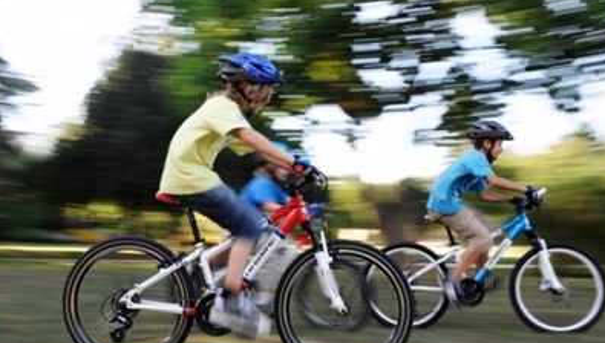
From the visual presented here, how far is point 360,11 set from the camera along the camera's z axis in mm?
7005

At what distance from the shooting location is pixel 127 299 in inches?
157

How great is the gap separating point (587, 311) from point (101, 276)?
3.52 m

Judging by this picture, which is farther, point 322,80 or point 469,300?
point 322,80

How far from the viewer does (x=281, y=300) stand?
3.91 metres

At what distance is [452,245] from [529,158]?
1790mm

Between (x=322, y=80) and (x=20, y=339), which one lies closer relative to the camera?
(x=20, y=339)

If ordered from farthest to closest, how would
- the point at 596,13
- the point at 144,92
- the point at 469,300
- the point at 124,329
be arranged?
the point at 144,92 → the point at 596,13 → the point at 469,300 → the point at 124,329

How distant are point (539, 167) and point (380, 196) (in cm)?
163

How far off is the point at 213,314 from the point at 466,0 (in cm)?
421

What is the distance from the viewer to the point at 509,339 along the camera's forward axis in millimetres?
5182

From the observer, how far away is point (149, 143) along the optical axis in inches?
343

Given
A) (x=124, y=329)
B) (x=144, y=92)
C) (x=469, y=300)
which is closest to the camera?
(x=124, y=329)

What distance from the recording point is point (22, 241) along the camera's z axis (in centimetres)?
902

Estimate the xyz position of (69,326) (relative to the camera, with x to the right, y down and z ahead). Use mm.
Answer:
(-1319, 881, 4043)

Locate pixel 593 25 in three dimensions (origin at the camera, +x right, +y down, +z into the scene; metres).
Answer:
(2.58, -1.30, 6.80)

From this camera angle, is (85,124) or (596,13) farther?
(85,124)

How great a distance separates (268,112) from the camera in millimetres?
7197

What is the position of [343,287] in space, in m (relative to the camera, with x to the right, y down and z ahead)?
(0.22, 0.63, 3.99)

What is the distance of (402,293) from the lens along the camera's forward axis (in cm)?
390

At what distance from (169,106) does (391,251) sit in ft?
11.2

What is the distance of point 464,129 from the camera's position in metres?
7.44

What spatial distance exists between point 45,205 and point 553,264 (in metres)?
6.27
